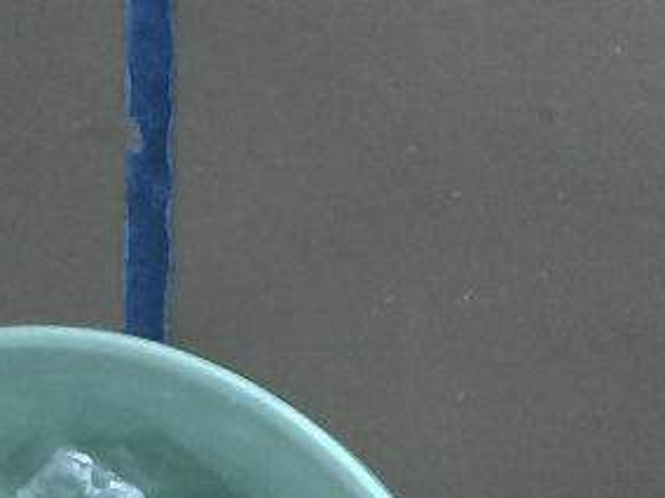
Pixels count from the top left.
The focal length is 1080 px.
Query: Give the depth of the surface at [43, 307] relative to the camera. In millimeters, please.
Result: It's 222 millimeters away.
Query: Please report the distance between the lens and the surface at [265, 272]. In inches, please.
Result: Roughly 8.5 inches.
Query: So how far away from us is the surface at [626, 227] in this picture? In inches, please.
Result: 8.0 inches.
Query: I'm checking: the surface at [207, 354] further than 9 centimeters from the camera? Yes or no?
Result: Yes.
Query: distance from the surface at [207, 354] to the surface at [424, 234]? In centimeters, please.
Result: Close to 4.9 centimeters.
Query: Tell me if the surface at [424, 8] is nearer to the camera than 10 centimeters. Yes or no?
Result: No.
